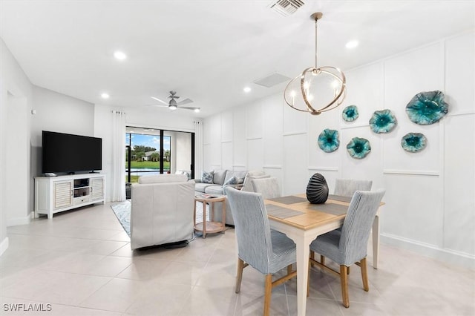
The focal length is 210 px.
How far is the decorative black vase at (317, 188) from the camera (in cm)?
220.9
